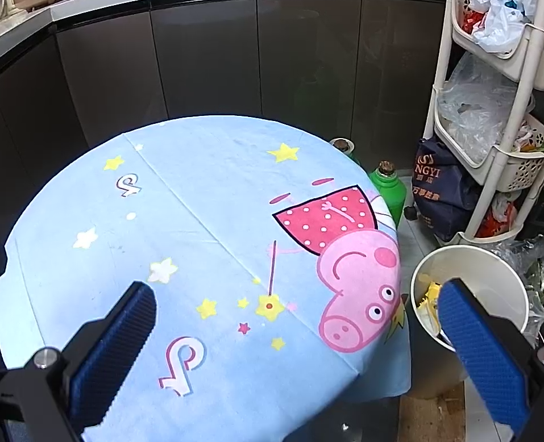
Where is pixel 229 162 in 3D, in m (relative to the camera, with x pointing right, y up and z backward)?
(-0.067, 0.091, -0.536)

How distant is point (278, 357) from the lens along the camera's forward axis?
318mm

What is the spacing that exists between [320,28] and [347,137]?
0.41 metres

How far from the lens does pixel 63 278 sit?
1.276 ft

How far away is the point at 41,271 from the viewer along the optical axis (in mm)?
393

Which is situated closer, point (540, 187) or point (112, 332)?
point (112, 332)

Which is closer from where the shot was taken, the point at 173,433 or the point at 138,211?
the point at 173,433

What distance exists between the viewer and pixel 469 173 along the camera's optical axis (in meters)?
0.84

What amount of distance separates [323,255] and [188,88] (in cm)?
80.0

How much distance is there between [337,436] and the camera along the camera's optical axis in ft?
1.91

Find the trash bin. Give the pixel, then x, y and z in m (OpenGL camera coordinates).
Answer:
[495,271], at (0.369, -0.094, -0.492)

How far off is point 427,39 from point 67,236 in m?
1.10

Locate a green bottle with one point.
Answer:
(385,186)

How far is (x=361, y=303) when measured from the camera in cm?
35.2

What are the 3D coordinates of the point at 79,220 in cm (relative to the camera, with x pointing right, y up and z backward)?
(-28.5, -0.6, -46.2)

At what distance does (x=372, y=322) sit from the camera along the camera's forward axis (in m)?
0.34

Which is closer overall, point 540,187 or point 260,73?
point 540,187

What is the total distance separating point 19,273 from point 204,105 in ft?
2.61

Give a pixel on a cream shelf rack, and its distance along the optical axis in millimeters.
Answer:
(524, 45), 477 millimeters

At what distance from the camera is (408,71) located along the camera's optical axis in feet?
3.31
